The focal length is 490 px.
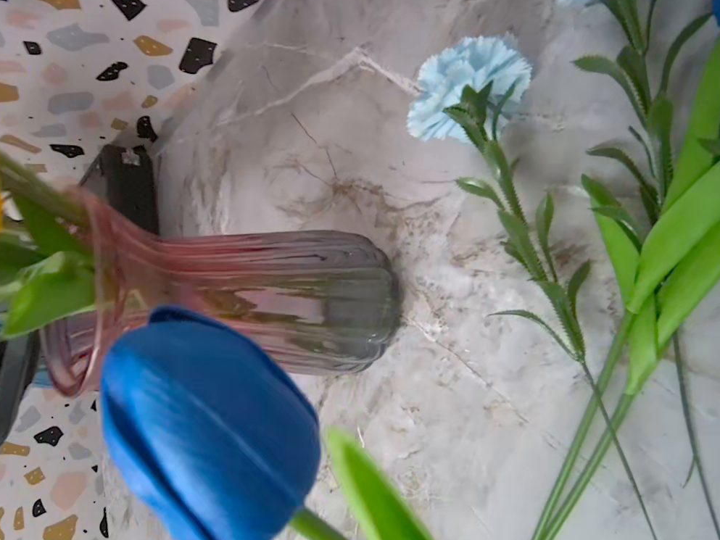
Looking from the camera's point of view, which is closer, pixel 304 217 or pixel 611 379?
pixel 611 379

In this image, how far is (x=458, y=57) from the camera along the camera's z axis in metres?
0.28

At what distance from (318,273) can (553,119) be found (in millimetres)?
166

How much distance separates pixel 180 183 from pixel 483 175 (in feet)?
1.40

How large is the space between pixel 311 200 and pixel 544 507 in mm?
294

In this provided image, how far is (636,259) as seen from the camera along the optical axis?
25.3cm

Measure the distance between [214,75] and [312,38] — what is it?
0.586 ft

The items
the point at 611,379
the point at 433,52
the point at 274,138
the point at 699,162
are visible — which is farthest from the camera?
the point at 274,138

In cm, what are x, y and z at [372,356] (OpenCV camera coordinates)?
(0.9, 6.1, 35.6)

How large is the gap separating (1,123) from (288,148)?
42.8cm

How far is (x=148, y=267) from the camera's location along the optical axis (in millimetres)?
242

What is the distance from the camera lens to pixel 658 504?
9.62 inches

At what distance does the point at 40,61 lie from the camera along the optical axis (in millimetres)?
562

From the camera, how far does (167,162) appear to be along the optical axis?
2.149ft

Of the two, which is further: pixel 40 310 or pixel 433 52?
pixel 433 52

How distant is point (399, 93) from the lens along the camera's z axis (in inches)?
15.14

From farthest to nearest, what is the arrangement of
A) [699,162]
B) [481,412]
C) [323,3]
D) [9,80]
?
[9,80] > [323,3] > [481,412] > [699,162]

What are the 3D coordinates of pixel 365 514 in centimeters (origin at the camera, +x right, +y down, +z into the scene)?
(0.2, 7.0, 14.2)

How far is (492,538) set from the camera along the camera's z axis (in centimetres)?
30.3

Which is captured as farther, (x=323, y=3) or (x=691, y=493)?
(x=323, y=3)

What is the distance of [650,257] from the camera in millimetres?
241

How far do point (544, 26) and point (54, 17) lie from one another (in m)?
0.48

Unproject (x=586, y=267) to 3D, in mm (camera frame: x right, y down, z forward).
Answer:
(125, 0, 276)
